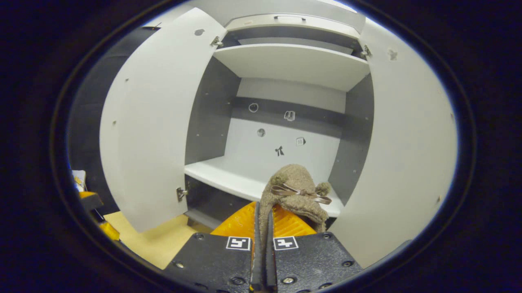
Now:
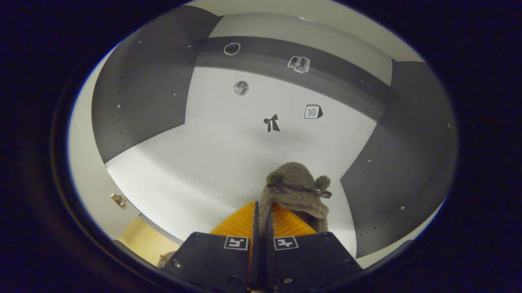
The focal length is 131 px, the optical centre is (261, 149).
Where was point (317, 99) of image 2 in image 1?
[301, 134]
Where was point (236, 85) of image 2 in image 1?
[258, 131]
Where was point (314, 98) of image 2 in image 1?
[300, 134]
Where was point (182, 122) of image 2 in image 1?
[224, 154]
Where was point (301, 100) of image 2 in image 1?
[293, 136]
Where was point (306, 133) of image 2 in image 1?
[299, 154]
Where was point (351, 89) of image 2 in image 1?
[320, 124]
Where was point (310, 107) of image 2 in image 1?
[298, 139]
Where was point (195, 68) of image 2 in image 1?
[231, 119]
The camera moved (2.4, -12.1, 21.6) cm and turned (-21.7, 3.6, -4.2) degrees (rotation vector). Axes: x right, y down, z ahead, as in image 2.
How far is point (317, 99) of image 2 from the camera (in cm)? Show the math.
Match in image 1: (301, 134)
Lens distortion: too large to triangulate
Depth by eye ≈ 23.8 cm
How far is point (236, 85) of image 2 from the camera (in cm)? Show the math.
Match in image 1: (258, 131)
Lens distortion: too large to triangulate
Depth by eye ≈ 26.6 cm
